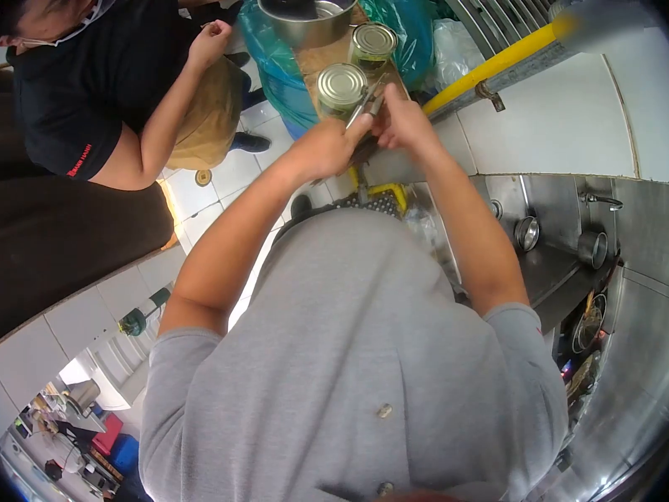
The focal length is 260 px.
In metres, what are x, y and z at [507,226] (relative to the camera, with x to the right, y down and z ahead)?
(0.878, -0.123, 1.090)

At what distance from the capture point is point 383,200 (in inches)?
57.46

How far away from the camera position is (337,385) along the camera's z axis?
0.587 feet

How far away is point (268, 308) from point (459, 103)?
14.99 inches

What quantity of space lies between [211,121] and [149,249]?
1010mm

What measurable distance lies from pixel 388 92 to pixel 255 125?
3.863 feet

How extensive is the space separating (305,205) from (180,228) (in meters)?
0.78

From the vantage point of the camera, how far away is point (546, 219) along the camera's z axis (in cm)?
94.6

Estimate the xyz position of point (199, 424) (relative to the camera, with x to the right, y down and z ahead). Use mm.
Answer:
(-103, 133, 143)

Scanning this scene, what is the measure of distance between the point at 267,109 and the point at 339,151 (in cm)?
123.6

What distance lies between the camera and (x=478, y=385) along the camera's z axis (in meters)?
0.17

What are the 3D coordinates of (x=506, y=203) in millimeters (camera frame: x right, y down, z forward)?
(838, -230, 1034)

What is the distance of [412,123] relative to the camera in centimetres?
34.3

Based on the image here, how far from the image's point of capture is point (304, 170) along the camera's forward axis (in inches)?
12.44

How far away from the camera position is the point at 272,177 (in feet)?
1.01

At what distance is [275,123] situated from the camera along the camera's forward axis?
131.3cm

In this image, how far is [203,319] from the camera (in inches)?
10.60
